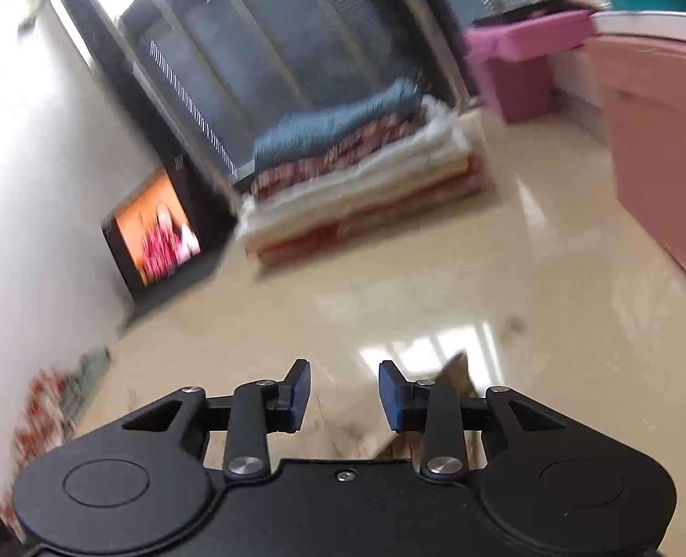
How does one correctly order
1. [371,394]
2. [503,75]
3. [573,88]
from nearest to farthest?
[371,394]
[573,88]
[503,75]

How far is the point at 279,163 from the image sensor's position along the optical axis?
0.373 m

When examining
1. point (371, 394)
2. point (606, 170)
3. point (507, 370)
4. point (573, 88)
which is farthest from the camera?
point (573, 88)

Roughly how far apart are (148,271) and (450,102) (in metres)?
0.688

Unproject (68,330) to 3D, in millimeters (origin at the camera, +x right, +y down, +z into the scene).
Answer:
(-576, 107, 529)

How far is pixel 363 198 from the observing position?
0.333 meters

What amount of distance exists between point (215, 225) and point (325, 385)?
466 mm

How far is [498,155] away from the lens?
1.096 ft

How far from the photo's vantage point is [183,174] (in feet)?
1.859

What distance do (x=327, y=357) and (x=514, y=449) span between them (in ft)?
0.607

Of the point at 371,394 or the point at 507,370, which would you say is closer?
the point at 507,370

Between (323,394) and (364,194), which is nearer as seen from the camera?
(323,394)

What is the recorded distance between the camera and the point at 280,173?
36.5cm

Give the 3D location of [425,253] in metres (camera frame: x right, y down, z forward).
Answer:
(0.066, -0.020, 0.267)

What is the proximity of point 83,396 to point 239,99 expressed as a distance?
0.634m

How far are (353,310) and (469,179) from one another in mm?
173

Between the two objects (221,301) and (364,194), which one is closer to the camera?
(364,194)

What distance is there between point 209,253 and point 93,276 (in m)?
0.325

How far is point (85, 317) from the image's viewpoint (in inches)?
22.74

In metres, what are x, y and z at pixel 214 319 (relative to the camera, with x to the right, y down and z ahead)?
(-0.150, 0.048, 0.374)

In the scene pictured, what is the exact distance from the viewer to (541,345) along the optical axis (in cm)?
15.4

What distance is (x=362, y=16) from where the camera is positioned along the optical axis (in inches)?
19.77

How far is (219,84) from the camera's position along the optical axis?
0.569 meters
